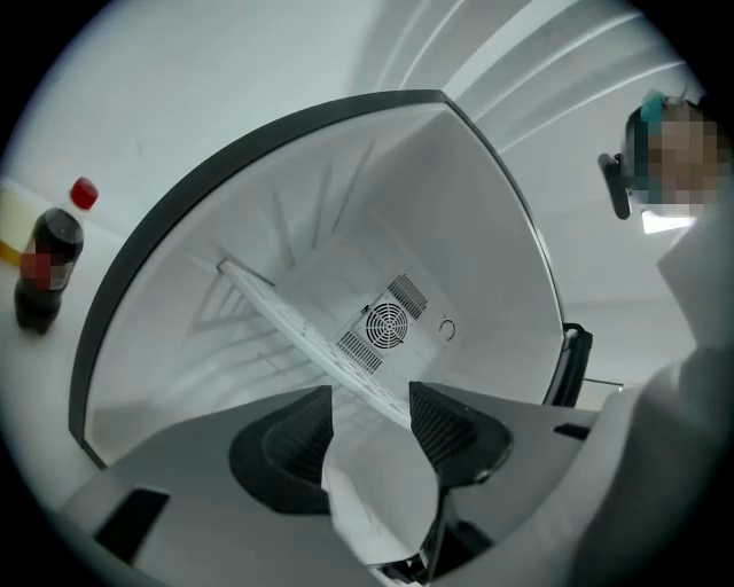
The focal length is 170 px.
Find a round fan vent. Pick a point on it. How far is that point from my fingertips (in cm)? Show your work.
Where the fingertips would meet: pixel (381, 375), depth ~ 11.0 cm
Round fan vent: pixel (385, 327), depth ~ 30.5 cm
Ahead = object depth - fingertip depth = 30.5 - 11.0 = 19.5 cm
Right of the fingertips ~ 2.1 cm
Down from the fingertips ~ 0.3 cm
Straight-line distance = sqrt(ahead**2 + right**2 + down**2) = sqrt(19.5**2 + 2.1**2 + 0.3**2) = 19.6 cm
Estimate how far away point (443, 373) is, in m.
0.33
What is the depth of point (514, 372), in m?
0.23
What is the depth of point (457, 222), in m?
0.21
